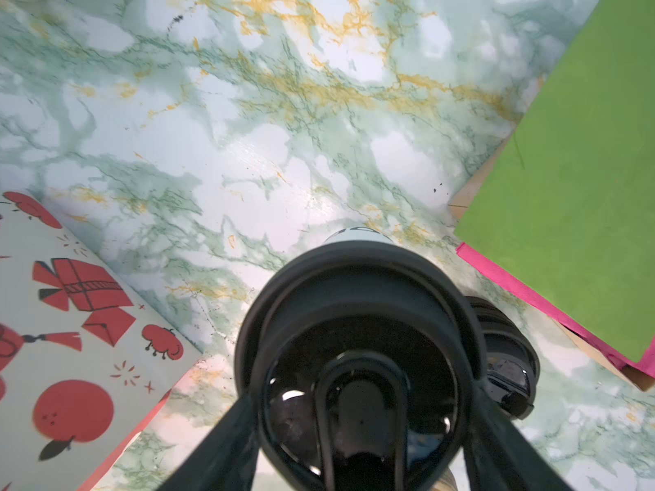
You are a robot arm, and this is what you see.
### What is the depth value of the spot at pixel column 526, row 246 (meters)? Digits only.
0.176

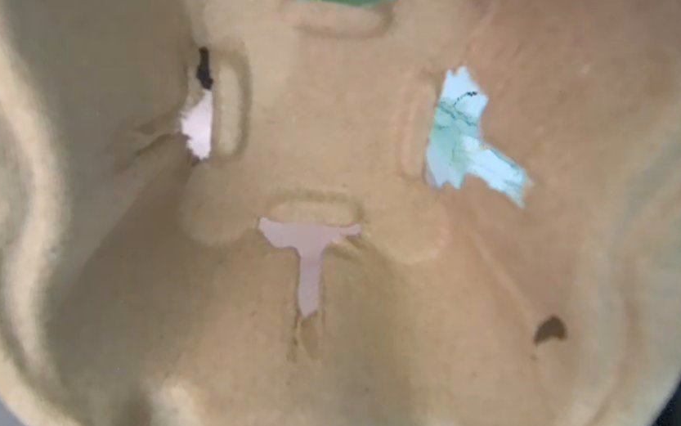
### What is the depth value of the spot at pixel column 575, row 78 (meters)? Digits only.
0.083

